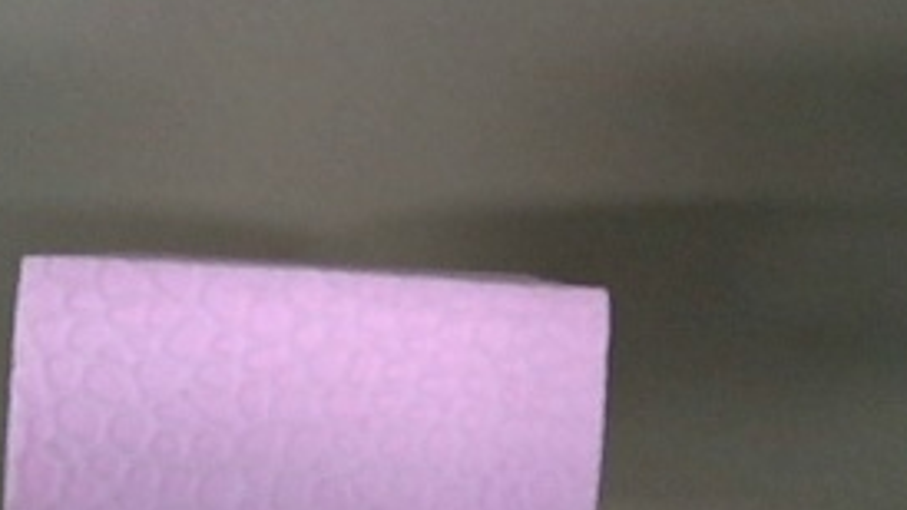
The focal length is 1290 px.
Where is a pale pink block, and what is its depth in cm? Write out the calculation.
Location: (236, 438)
Endpoints: (10, 430), (598, 463)
Apparent size = sqrt((598 - 10)^2 + (463 - 430)^2) = 589 px
Actual size: about 5.8 cm
Distance from the camera = focal length * actual size / apparent size = 1290 * 5.8 / 589 = 12.7 cm
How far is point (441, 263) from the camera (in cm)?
26.9
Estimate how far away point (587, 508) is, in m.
0.125
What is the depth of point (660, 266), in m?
0.270
